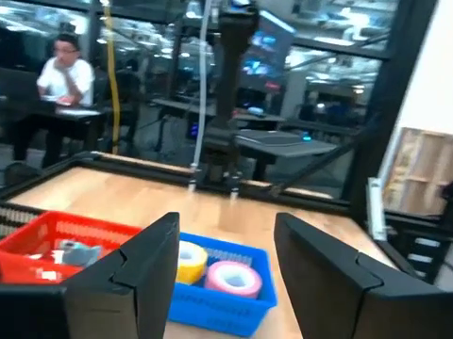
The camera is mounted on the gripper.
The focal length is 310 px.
**How far does the red plastic basket at 36,268 sit from the gripper fingertips, in metres? A rough figure will do. Just the number.**
0.28

**How far does the yellow tape roll at 191,262 sit from the gripper fingertips, in metres? A rough figure will do. Just the number.**
0.27

**How far does the pink tape roll at 233,279 sit from the gripper fingertips, in metres? A rough figure will do. Just the number.**
0.26

**How far does the blue plastic basket at 219,303 sit from the gripper fingertips, in metres? A rough figure will do. Just the number.**
0.23

